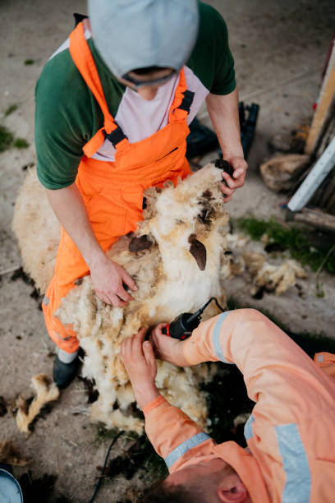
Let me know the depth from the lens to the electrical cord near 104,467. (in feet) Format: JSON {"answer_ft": 6}
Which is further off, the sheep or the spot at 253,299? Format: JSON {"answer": "spot at 253,299"}
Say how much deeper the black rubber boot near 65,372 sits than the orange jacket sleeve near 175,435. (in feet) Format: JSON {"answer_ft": 2}
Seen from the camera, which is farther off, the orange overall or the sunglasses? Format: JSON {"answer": "orange overall"}
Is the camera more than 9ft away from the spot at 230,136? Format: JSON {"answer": false}
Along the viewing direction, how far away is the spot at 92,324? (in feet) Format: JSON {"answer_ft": 5}
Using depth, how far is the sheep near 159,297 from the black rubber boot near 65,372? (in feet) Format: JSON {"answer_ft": 2}
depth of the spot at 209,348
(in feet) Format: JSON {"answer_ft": 4}
